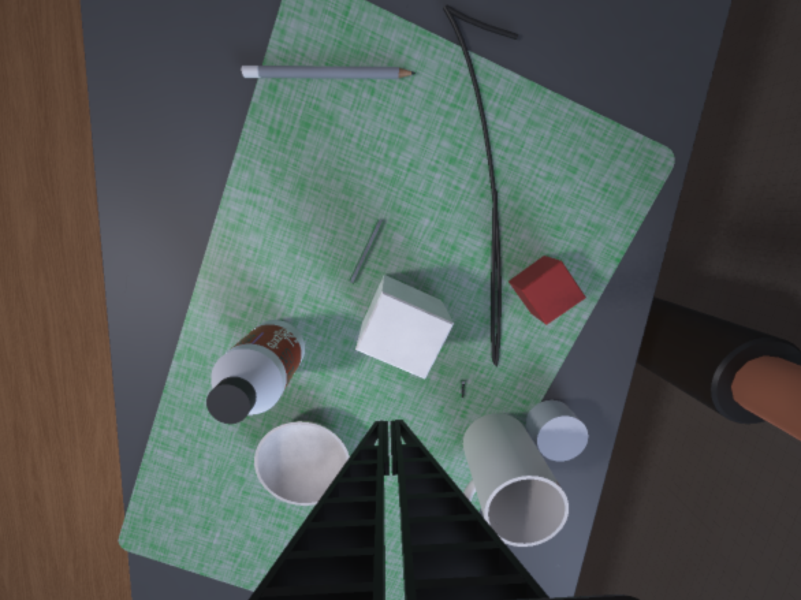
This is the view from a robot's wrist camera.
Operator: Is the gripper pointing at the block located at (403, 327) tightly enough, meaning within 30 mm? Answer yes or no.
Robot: Yes.
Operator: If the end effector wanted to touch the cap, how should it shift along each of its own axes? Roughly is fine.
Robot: Right by 161 mm, down by 103 mm, forward by 159 mm.
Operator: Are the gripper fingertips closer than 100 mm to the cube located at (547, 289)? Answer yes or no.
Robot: No.
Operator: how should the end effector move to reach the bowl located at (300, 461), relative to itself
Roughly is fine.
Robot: Left by 90 mm, down by 155 mm, forward by 193 mm.
